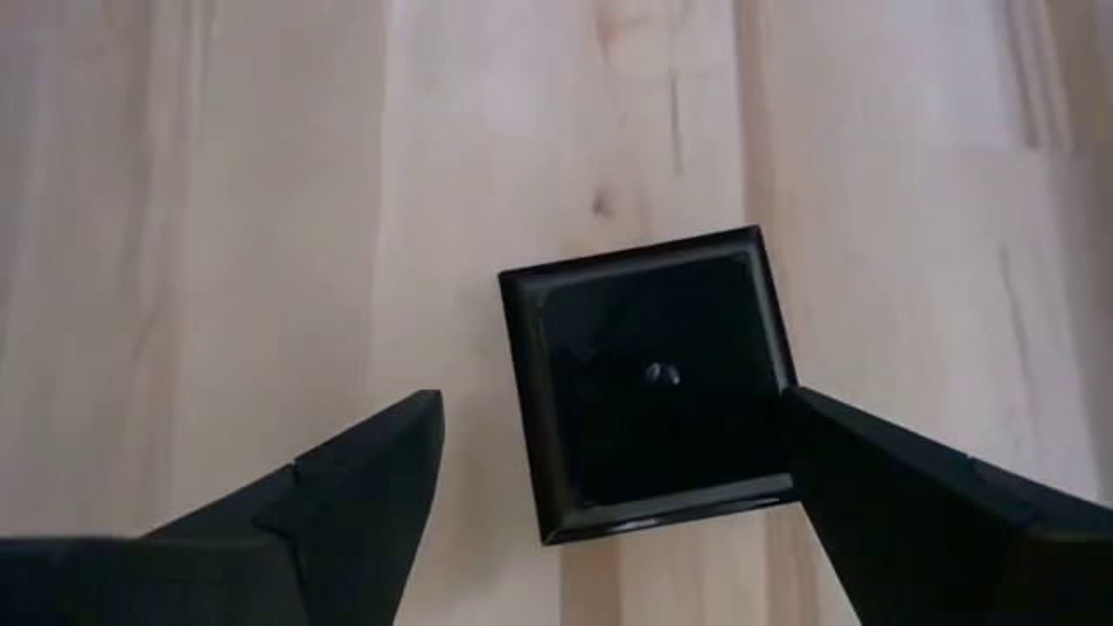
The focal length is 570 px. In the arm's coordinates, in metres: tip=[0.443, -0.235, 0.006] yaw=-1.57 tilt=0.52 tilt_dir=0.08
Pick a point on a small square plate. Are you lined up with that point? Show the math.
Small square plate: pixel (649, 378)
Going straight down, the gripper lands at: (620, 410)
Gap right in the picture: about 0.005 m
Gap up in the picture: about 0.006 m
Picture right, in the arm's axes = (cos(yaw), sin(yaw)) = (cos(-1.57), sin(-1.57)) = (0.001, -1.000)
Picture up, in the arm's axes = (-sin(yaw), cos(yaw)) = (1.000, 0.001)
Move = gap right * picture right + gap up * picture up = 0.005 * (0.001, -1.000) + 0.006 * (1.000, 0.001) = (0.006, -0.005) m
Target = tip + move = (0.443, -0.235) + (0.006, -0.005) = (0.449, -0.240) m
Length of the move = sqrt(0.006^2 + (-0.005)^2) = 0.008 m
Lined up (within 0.02 m)? 0.008 < 0.02, so yes
